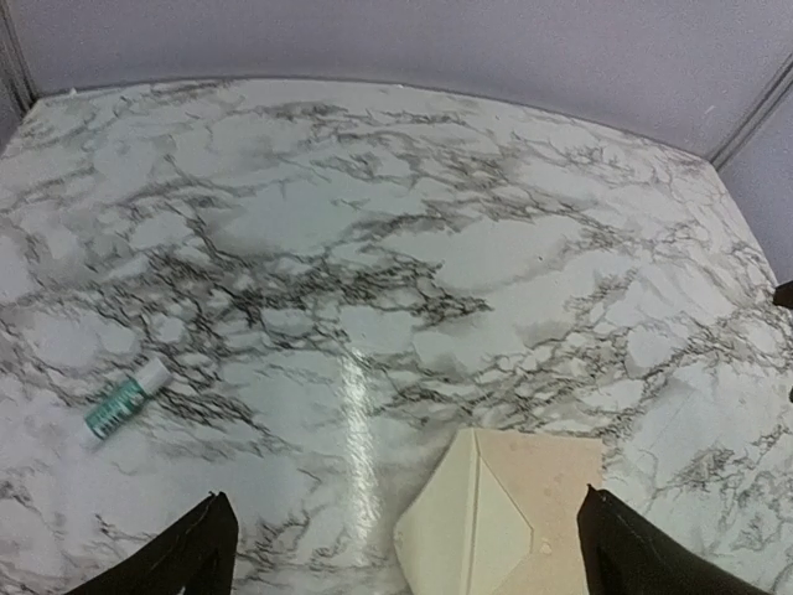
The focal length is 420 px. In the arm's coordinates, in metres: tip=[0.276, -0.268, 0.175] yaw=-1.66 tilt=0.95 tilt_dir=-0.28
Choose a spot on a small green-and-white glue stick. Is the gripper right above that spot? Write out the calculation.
Small green-and-white glue stick: pixel (124, 399)
Spot straight below the gripper: (340, 516)
Gap right in the picture ≈ -0.150 m
Gap up in the picture ≈ 0.059 m
Picture right, in the arm's axes = (cos(yaw), sin(yaw)) = (cos(-1.66), sin(-1.66)) = (-0.089, -0.996)
Picture up, in the arm's axes = (-sin(yaw), cos(yaw)) = (0.996, -0.089)
Move = gap right × picture right + gap up × picture up = -0.150 × (-0.089, -0.996) + 0.059 × (0.996, -0.089) = (0.072, 0.144) m
Goal = tip + move = (0.276, -0.268) + (0.072, 0.144) = (0.348, -0.124) m
Distance to move = √(0.072² + 0.144²) = 0.161 m
Lined up (within 0.02 m)? 0.161 ≥ 0.02, so no
